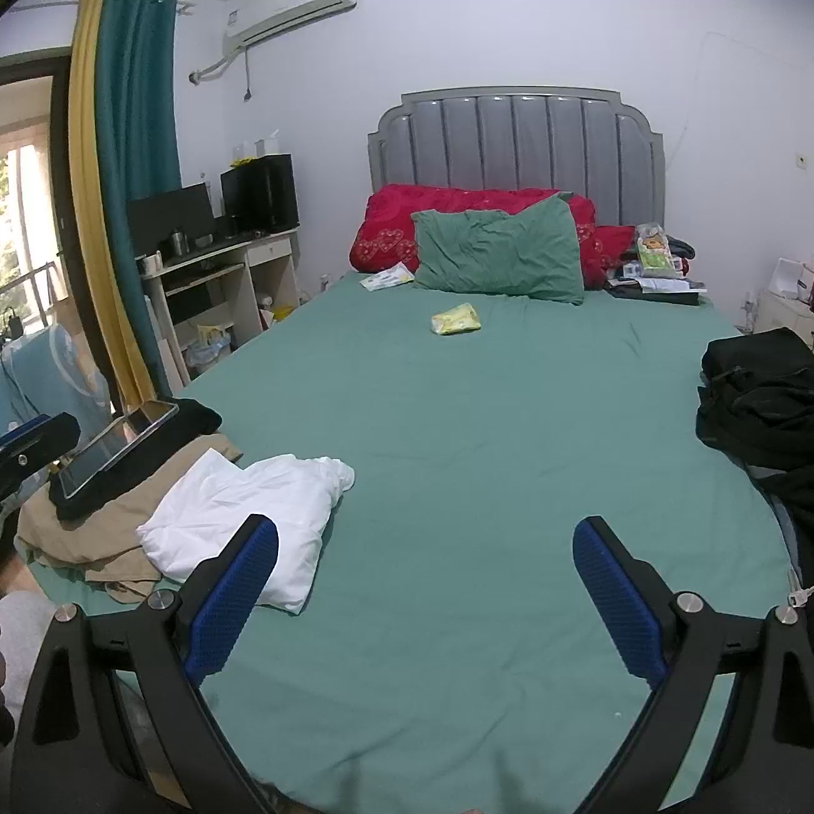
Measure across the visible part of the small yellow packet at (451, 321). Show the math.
Actual size ~ 11.4 cm
Opposite edges: (432, 326), (476, 315)
Size in pixels = sqrt((476 - 432)**2 + (326 - 315)**2) = 45 px
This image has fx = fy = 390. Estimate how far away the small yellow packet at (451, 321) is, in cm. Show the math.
Depth = focal length * actual size / size in pixels = 390 * 11.4 / 45 = 98.8 cm
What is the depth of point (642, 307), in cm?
101.9
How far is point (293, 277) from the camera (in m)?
1.91
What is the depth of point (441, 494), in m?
0.46
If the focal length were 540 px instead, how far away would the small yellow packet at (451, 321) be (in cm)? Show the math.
Depth = focal length * actual size / size in pixels = 540 * 11.4 / 45 = 136.8 cm
